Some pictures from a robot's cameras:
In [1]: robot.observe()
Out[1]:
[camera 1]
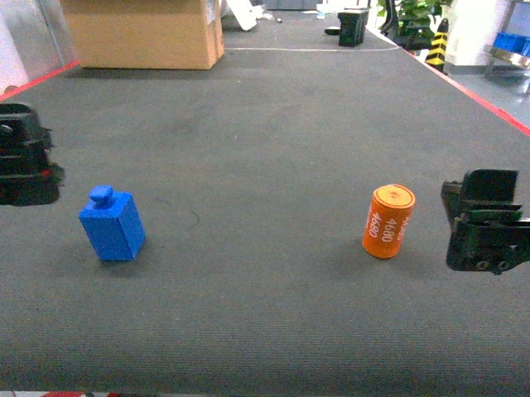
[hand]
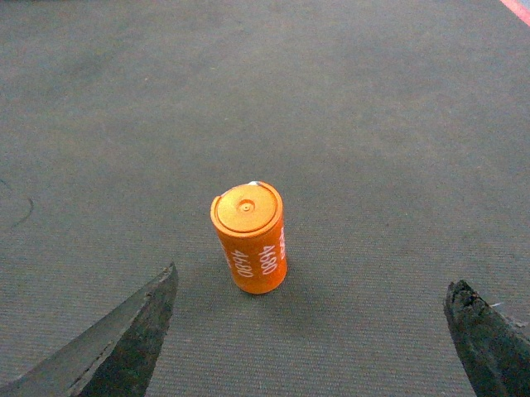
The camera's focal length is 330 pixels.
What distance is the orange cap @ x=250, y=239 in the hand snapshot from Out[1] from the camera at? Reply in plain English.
Roughly 200 mm.
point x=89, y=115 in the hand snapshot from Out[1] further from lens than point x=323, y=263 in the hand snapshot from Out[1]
Yes
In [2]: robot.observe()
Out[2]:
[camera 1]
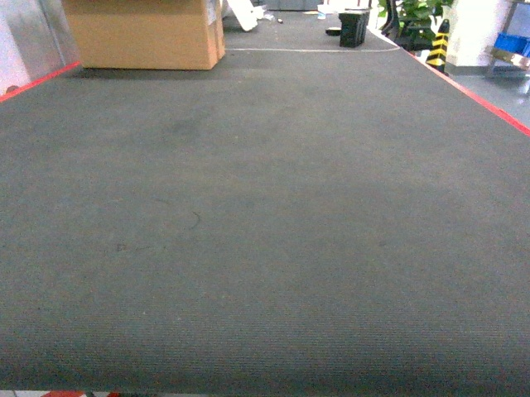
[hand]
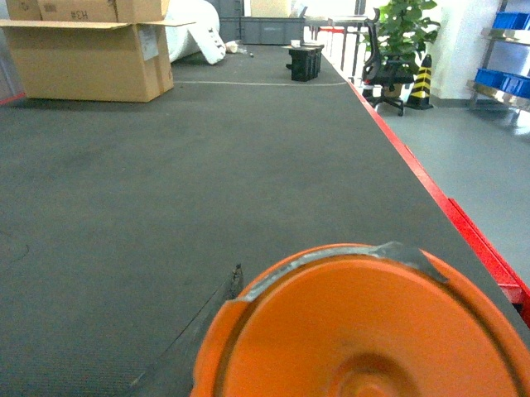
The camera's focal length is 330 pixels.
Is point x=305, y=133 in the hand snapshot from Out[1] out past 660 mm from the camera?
No
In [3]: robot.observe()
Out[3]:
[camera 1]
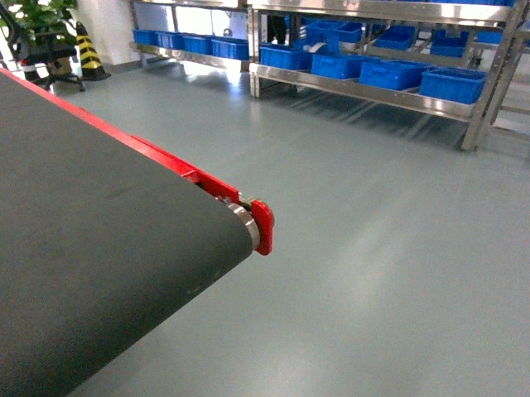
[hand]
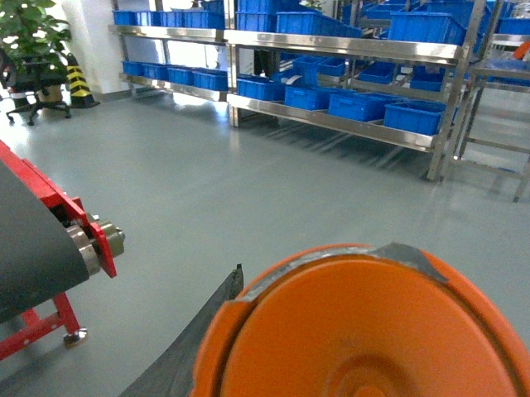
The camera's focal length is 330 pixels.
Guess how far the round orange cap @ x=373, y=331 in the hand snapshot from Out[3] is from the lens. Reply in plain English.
86 mm, roughly.
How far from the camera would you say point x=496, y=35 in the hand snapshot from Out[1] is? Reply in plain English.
Around 574 mm.
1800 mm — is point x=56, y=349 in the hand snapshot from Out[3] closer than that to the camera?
Yes
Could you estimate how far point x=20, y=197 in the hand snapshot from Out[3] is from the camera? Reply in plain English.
That's 562 mm.
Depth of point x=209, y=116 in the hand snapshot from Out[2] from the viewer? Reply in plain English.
I'd say 1038 mm.
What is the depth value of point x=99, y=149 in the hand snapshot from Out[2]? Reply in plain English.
Estimated at 804 mm.
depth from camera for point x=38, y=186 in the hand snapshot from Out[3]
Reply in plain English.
It's 606 mm away.
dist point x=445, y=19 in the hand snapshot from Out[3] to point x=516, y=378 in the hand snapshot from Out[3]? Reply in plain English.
2327 mm
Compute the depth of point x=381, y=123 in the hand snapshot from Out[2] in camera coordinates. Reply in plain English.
Maybe 1002 mm.
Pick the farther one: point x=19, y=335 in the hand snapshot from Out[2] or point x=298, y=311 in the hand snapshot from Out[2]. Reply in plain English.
Point x=19, y=335 in the hand snapshot from Out[2] is more distant.
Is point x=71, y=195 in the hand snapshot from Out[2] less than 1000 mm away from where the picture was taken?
Yes
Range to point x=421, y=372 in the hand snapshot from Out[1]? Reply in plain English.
That's 215 mm.
